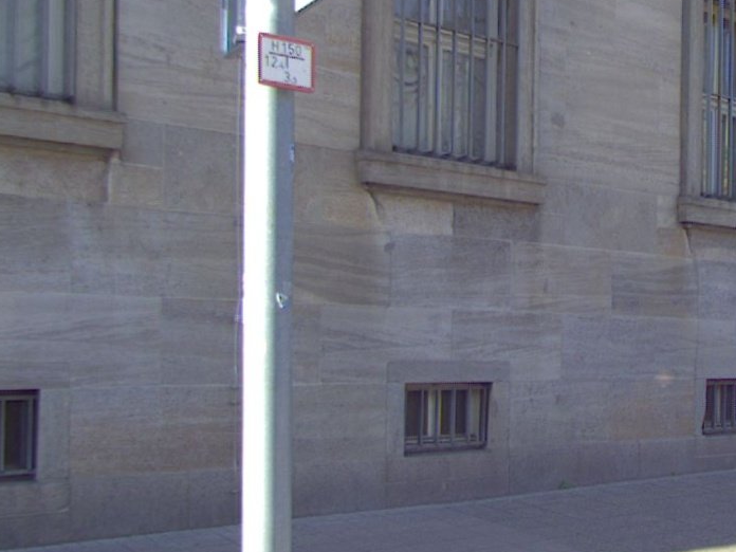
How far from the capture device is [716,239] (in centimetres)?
970

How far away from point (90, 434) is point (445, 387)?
2.71 metres

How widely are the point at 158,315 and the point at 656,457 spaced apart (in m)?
4.62

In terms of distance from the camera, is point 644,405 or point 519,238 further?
point 644,405

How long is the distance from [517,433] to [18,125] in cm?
420

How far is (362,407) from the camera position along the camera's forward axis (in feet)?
25.6

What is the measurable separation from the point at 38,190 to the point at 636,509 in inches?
179

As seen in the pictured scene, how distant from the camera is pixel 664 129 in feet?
30.9

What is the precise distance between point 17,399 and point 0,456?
34 cm

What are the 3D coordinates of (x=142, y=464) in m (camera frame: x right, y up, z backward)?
(-1.39, -1.16, -7.01)

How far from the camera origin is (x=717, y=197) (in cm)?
956

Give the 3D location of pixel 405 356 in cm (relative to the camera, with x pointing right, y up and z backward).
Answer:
(30, -58, -798)

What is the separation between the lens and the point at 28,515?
21.8 ft

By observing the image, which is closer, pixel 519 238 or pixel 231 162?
pixel 231 162

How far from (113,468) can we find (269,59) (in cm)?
342

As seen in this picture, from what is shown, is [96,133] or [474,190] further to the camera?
[474,190]

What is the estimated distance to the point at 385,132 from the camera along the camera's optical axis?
26.0ft

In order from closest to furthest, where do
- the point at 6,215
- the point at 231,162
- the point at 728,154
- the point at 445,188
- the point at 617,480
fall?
the point at 6,215 < the point at 231,162 < the point at 445,188 < the point at 617,480 < the point at 728,154

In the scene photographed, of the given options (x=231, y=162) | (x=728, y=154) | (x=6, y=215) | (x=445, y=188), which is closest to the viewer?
(x=6, y=215)

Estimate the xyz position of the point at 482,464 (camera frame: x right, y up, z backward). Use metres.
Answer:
(0.91, -1.44, -8.26)

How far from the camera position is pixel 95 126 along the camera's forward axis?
688 cm

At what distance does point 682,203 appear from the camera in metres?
9.44

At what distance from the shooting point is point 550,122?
8749 mm
